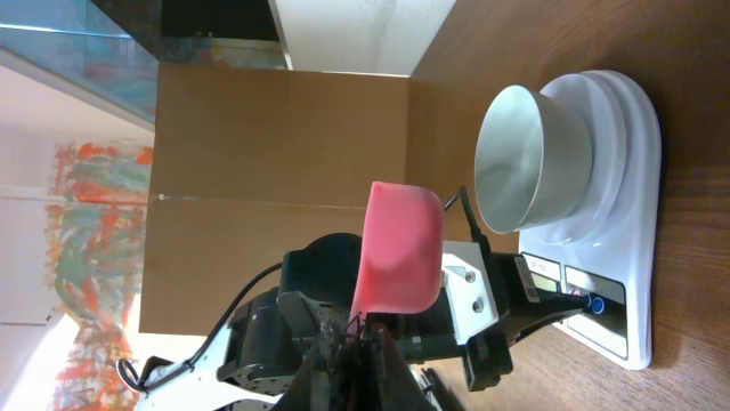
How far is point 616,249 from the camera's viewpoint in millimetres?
259

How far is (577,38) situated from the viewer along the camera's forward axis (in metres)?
0.35

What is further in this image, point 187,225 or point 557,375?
point 187,225

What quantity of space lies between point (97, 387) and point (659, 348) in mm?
3220

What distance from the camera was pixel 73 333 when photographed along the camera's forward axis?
247.6 cm

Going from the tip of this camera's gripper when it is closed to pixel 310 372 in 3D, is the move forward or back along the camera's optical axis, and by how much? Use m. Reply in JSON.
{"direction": "back", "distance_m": 0.028}

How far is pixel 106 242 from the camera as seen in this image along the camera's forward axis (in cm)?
254.1

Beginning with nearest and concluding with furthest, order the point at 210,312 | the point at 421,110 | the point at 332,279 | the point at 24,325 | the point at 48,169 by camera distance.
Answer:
the point at 332,279 < the point at 421,110 < the point at 210,312 < the point at 24,325 < the point at 48,169

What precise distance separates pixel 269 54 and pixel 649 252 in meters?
1.15

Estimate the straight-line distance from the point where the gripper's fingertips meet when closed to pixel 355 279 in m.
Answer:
0.15

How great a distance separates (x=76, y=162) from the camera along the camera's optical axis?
2.53 metres

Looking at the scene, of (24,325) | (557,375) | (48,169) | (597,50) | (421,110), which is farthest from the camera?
(48,169)

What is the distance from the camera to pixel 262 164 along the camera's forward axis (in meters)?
1.11

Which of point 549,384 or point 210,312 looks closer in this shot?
point 549,384

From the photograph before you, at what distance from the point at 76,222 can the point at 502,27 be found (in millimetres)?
2978

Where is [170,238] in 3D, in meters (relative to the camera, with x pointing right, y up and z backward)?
(-0.570, -0.099, -1.098)

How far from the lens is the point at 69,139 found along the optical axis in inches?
99.50

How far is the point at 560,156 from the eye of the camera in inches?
9.90

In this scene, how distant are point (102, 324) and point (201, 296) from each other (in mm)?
2004

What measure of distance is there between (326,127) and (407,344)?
3.017ft

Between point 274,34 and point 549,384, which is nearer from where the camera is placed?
point 549,384

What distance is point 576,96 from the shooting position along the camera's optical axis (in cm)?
28.3

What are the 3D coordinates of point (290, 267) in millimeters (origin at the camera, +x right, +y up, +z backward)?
(-49, -43, -253)

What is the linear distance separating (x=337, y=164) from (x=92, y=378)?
2.58m

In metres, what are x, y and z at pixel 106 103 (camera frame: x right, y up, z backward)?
(-1.201, 0.478, -1.725)

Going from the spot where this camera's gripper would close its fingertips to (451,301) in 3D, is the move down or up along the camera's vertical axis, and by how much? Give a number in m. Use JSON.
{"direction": "down", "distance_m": 0.038}

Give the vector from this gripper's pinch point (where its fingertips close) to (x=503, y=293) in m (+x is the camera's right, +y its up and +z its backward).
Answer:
(0.085, -0.018, -0.126)
